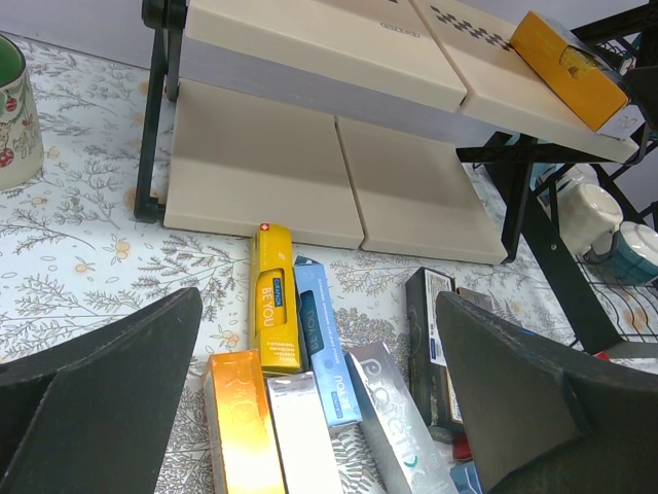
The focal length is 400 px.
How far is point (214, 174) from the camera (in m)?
0.461
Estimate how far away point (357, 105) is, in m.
0.641
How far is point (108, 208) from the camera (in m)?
0.417
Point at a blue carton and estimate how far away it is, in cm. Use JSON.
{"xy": [341, 411], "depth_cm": 34.2}
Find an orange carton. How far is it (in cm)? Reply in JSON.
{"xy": [243, 443], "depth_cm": 29.1}
